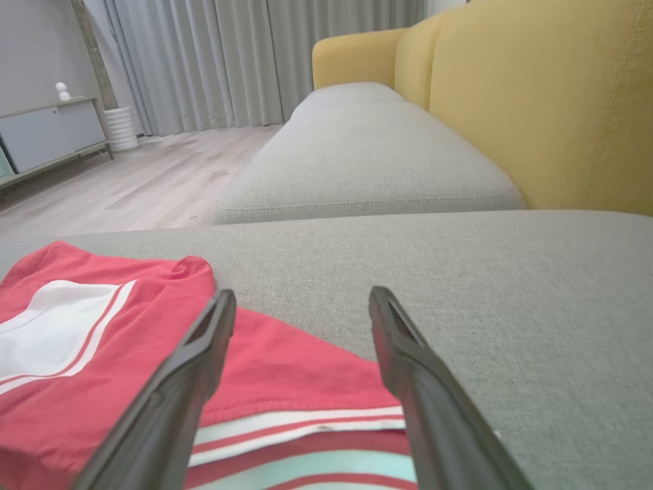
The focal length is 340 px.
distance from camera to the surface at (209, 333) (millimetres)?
It's about 85 mm away.
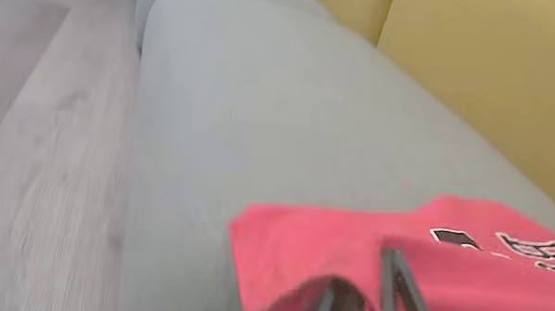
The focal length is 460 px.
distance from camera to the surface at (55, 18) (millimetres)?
It's about 2206 mm away.
